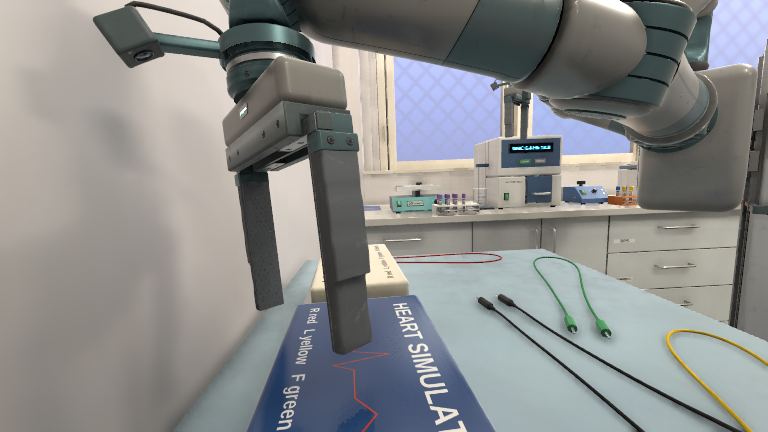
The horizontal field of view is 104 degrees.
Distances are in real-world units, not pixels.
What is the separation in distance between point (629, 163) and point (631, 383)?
7.002 feet

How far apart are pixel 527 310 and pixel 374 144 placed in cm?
205.5

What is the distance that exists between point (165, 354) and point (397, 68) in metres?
2.486

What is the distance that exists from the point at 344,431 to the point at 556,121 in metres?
2.881

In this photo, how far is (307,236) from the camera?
2.927 feet

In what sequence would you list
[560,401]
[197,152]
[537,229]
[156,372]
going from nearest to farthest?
[156,372]
[560,401]
[197,152]
[537,229]

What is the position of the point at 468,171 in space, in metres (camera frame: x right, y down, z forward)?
(0.530, -0.279, 1.893)

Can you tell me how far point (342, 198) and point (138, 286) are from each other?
0.670 feet

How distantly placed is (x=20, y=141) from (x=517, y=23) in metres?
0.324

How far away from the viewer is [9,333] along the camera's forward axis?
160 millimetres

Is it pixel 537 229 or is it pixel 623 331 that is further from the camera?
pixel 537 229

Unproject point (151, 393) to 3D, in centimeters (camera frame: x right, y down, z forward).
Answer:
(-19.8, 15.1, 25.7)

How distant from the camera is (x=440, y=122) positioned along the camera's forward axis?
8.027ft

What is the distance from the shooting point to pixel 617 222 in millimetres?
1349

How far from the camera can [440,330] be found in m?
0.432

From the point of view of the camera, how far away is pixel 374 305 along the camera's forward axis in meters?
0.304

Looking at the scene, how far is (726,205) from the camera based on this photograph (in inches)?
24.79

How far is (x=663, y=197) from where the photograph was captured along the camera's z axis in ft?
2.263

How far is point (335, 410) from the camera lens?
0.552 ft

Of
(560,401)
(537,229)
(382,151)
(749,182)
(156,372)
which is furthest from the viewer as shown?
(382,151)

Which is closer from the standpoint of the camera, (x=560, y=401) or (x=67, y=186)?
(x=67, y=186)

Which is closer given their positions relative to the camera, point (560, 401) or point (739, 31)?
point (560, 401)

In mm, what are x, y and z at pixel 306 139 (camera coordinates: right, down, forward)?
(-48, -47, 186)
